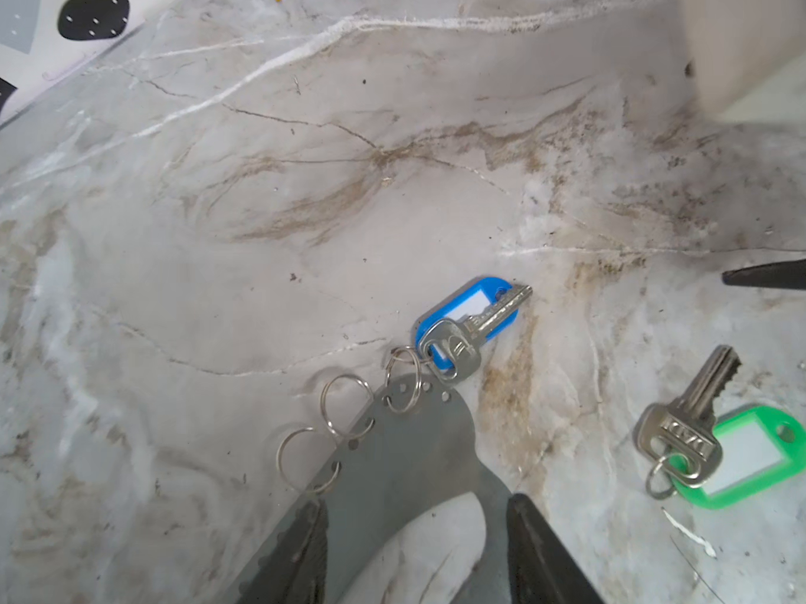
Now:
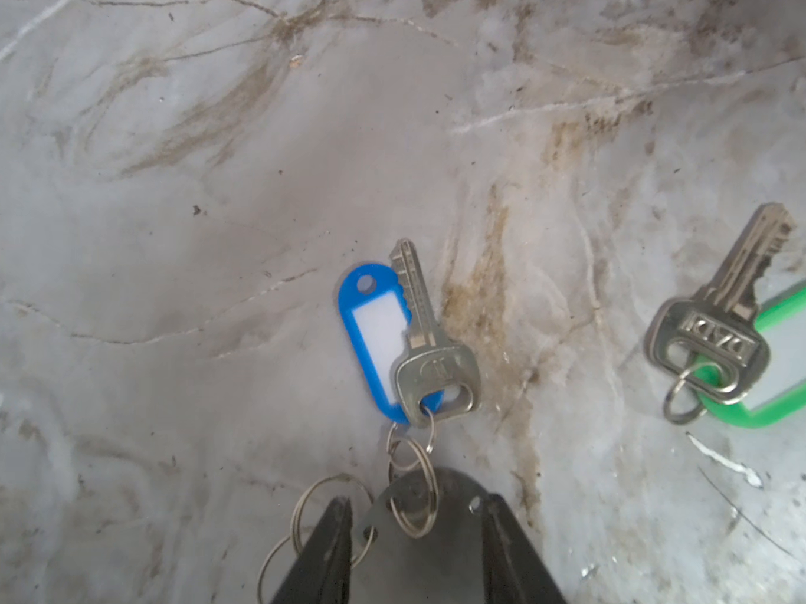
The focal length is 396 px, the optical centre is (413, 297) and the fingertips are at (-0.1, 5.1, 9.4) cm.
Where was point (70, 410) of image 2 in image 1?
[157, 423]
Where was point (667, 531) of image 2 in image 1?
[644, 585]
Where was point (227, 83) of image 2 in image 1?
[330, 187]
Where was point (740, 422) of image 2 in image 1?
[701, 503]
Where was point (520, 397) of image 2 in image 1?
[537, 463]
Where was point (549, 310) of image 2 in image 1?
[564, 398]
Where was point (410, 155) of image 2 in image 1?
[467, 265]
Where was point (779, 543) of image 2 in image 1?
out of view
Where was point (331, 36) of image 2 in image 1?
[415, 169]
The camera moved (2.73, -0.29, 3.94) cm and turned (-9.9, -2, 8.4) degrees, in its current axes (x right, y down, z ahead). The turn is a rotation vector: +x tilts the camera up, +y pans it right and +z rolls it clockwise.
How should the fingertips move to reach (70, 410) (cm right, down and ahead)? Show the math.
In image 1: (157, 423)
Lens distortion: small
Corrected for the turn = (157, 423) rotated by (9.9, 2, -8.4) degrees = (202, 382)
Shift in x = 202 − 70 = 132 px
Pixels from centre = 202 − 413 = -211 px
Depth = (focal length × move right − pixels from centre × move ahead) / shift = (396 × 2.73 − (-211) × 3.94) / 132 = (1081.08 − (-831.34)) / 132 = 1912.42 / 132 = 14.5 cm
Right of the camera ≈ -12.6 cm
Down from the camera ≈ 3.9 cm
Offset = (right, down, depth) − fingertips = (-12.6, 3.9, 14.5) − (-0.1, 5.1, 9.4) = (-12.5, -1.2, 5.1) cm
If I closed now, would that point be between the fingertips? no
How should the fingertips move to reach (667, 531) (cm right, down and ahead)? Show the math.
In image 1: (644, 585)
Lens distortion: small, but non-square pixels can throw off triangulation
Estimated depth ≈ 10.3 cm
Right of the camera ≈ 6.6 cm
Down from the camera ≈ 5.7 cm
Offset = (right, down, depth) − fingertips = (6.6, 5.7, 10.3) − (-0.1, 5.1, 9.4) = (6.7, 0.6, 0.9) cm
If I closed now, would that point be between the fingertips? no
